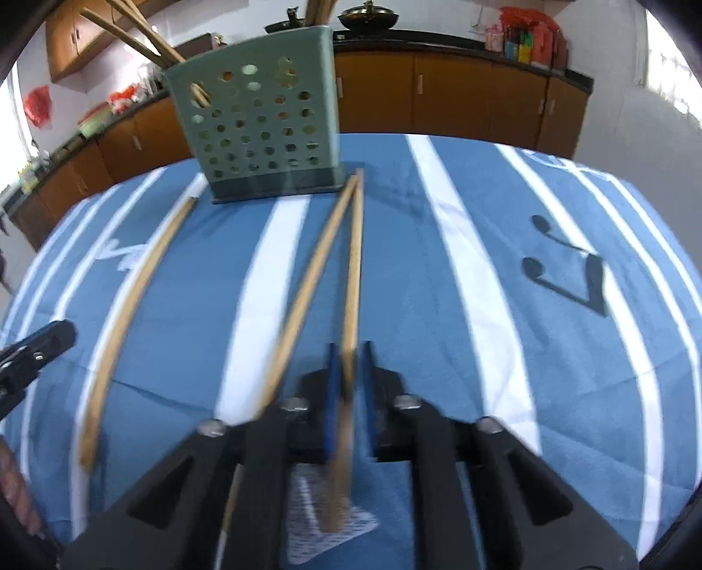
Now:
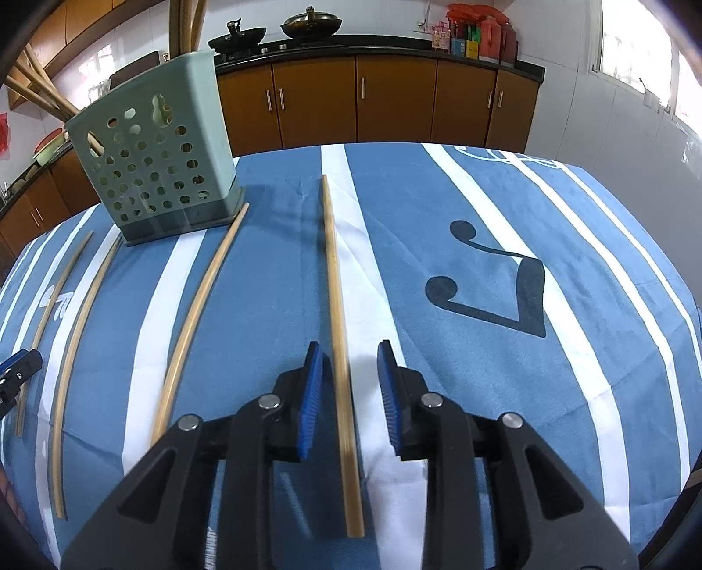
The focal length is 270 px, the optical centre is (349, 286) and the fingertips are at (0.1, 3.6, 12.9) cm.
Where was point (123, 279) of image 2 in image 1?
[214, 233]
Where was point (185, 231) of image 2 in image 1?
[285, 194]
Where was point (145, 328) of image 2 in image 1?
[256, 278]
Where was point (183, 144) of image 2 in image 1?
[303, 108]
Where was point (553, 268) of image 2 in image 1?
[610, 264]
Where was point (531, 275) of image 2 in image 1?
[595, 267]
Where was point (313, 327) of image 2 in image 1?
[437, 287]
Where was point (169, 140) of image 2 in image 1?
[289, 102]
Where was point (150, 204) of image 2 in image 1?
[253, 162]
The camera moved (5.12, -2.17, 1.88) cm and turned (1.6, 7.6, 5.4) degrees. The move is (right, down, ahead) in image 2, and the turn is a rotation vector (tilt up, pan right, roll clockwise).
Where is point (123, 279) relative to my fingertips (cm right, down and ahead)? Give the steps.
In image 1: (214, 233)
Lens distortion: too large to triangulate
Estimated depth ~ 17.1 cm
Right of the camera ~ -19.4 cm
Down from the camera ~ -0.6 cm
From the fingertips = (right, down, depth) - fingertips = (-19.4, -0.6, 17.1) - (0.1, 3.6, 12.9) = (-19.5, -4.2, 4.2) cm
If I closed now, would that point be between the fingertips? no
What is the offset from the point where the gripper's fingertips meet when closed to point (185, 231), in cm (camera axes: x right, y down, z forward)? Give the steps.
In image 1: (285, 194)
Lens distortion: too large to triangulate
Estimated depth ~ 20.4 cm
Right of the camera ~ -14.6 cm
Down from the camera ~ -4.8 cm
From the fingertips = (right, down, depth) - fingertips = (-14.6, -4.8, 20.4) - (0.1, 3.6, 12.9) = (-14.7, -8.4, 7.5) cm
If I closed now, would that point be between the fingertips? no
